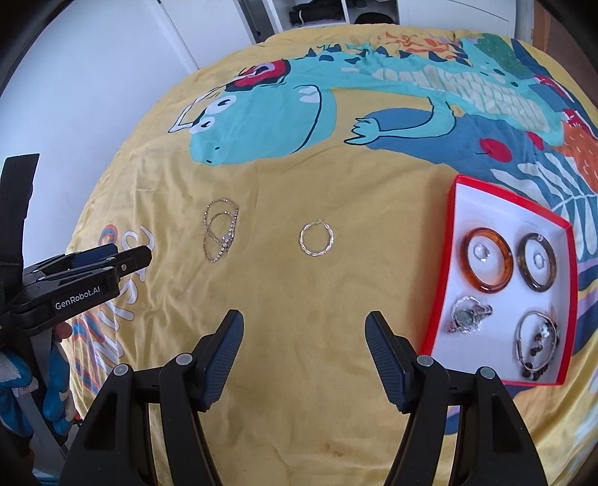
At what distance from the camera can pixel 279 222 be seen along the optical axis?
280 millimetres

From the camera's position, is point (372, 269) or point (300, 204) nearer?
point (372, 269)

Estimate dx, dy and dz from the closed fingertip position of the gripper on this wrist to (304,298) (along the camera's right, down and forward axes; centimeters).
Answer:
(-0.1, 0.9, 11.4)

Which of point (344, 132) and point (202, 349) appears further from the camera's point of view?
point (344, 132)

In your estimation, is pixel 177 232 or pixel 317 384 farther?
pixel 177 232

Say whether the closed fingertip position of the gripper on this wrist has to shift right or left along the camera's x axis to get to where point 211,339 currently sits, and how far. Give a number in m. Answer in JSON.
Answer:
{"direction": "left", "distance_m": 0.041}

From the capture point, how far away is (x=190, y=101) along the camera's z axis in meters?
0.55

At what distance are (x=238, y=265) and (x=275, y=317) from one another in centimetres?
8.1

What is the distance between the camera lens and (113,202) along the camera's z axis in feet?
1.40

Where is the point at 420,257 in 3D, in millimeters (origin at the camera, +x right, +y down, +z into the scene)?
(122, 2, 221)

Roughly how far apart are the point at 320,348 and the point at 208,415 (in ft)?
0.53

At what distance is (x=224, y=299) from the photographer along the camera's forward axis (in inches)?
10.32

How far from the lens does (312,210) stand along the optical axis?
0.28 metres

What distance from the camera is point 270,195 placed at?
29.6 cm

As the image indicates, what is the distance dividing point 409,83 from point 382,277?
39.3 cm

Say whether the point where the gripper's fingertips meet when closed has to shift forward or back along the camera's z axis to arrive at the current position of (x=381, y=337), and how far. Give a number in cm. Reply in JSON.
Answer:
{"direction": "back", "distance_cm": 3.8}

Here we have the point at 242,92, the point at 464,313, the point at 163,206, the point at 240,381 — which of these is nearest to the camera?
the point at 464,313

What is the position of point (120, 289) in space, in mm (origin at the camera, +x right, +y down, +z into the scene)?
(-318, 60, 304)

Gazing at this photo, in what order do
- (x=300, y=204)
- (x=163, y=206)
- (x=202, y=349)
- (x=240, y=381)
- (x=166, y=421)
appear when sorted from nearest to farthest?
1. (x=166, y=421)
2. (x=202, y=349)
3. (x=240, y=381)
4. (x=300, y=204)
5. (x=163, y=206)

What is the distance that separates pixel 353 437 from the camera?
0.557 ft

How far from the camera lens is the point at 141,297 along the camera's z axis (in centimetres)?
29.8

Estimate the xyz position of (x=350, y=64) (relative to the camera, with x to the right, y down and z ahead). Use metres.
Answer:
(0.114, -0.467, 0.413)

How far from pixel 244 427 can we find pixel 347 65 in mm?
701

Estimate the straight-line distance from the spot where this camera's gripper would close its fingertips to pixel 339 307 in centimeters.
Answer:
10.9

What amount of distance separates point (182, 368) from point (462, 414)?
0.10 meters

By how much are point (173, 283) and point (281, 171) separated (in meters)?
0.22

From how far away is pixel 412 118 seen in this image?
0.29 meters
